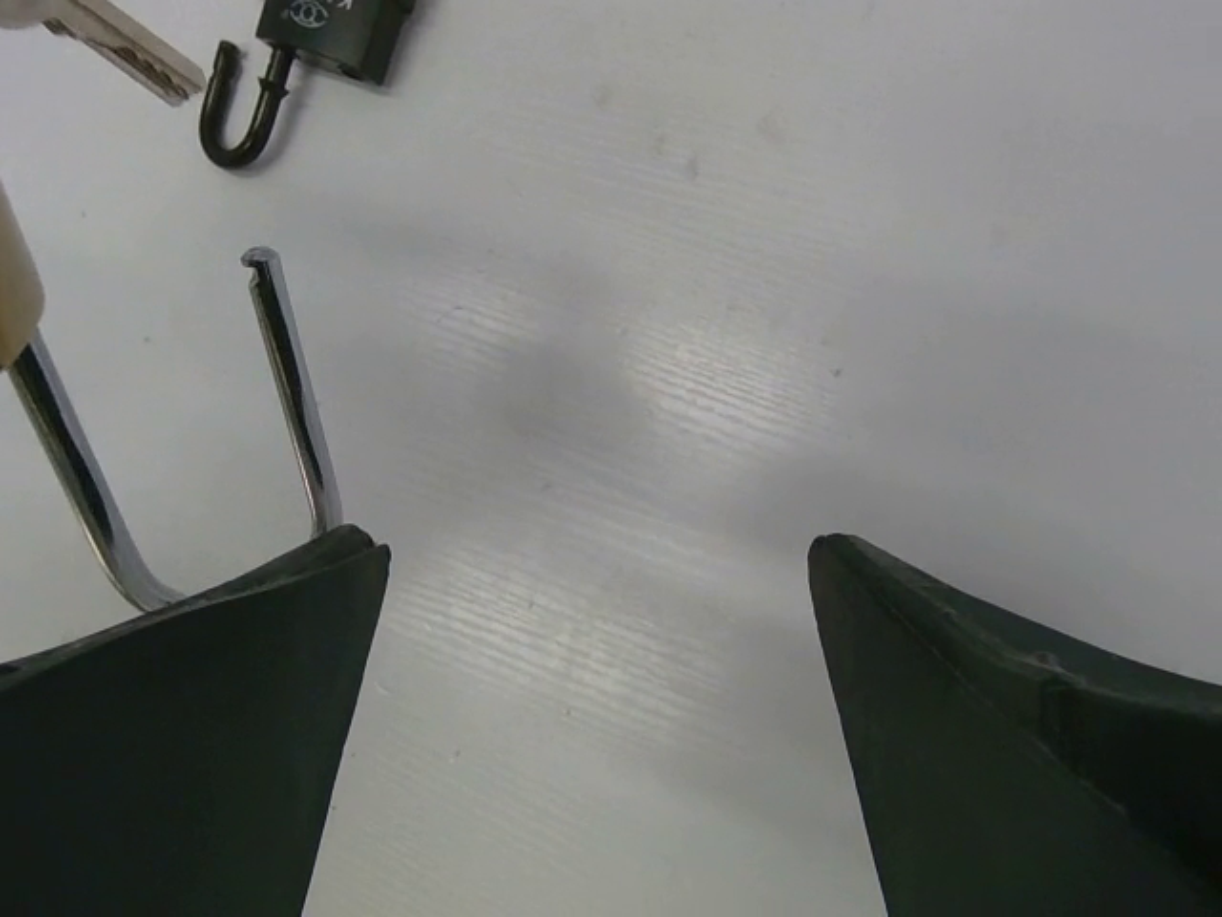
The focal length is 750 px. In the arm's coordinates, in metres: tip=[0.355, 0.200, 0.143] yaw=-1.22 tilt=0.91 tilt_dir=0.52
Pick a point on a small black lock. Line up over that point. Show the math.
Small black lock: at (340, 37)
Spot straight below the gripper: (677, 510)
Offset right in the picture ≈ -0.130 m
Offset up in the picture ≈ 0.184 m
Picture right, in the arm's axes = (cos(yaw), sin(yaw)) = (cos(-1.22), sin(-1.22)) = (0.344, -0.939)
Picture up, in the arm's axes = (-sin(yaw), cos(yaw)) = (0.939, 0.344)
Move = offset right · picture right + offset up · picture up = -0.130 · (0.344, -0.939) + 0.184 · (0.939, 0.344) = (0.128, 0.185) m
New position = tip + move = (0.355, 0.200) + (0.128, 0.185) = (0.483, 0.385) m
Distance to move = √(0.128² + 0.185²) = 0.225 m
Lined up already (within 0.02 m)? 0.225 ≥ 0.02, so no
